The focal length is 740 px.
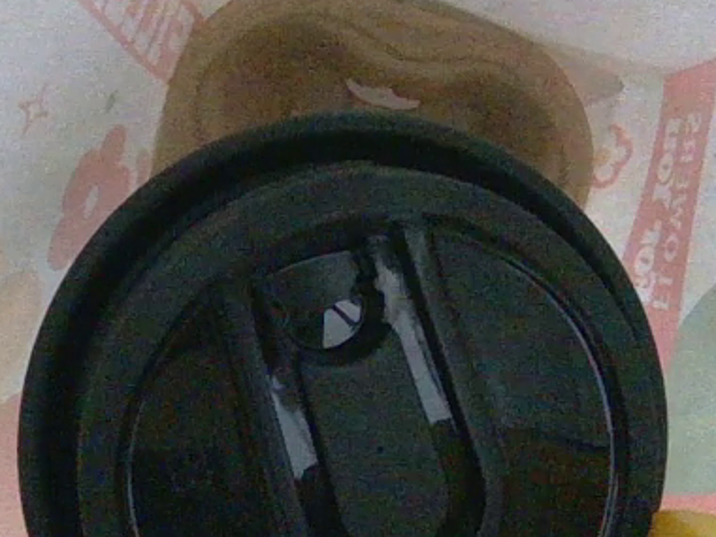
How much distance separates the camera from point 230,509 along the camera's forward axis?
3.45 inches

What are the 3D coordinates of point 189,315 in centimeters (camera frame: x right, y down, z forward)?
(-2.0, 0.6, 8.5)

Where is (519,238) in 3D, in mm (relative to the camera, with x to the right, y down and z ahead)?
(20, -4, 93)

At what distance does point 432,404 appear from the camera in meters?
0.092

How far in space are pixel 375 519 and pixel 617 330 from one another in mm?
38

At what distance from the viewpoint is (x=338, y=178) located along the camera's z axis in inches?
3.44

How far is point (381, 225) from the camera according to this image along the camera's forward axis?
0.090 m

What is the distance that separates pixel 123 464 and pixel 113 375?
0.011 meters

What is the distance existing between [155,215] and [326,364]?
0.093ft

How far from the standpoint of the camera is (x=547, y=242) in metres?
0.094

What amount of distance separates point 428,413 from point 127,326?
38mm

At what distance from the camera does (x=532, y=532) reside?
0.310 ft

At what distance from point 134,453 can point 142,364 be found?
0.036ft

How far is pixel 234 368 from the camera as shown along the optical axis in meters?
0.087

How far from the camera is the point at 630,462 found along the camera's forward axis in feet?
0.318

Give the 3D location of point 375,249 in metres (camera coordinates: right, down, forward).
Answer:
(0.002, -0.002, 0.091)

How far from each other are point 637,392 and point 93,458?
6.8 centimetres

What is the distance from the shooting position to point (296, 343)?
89mm
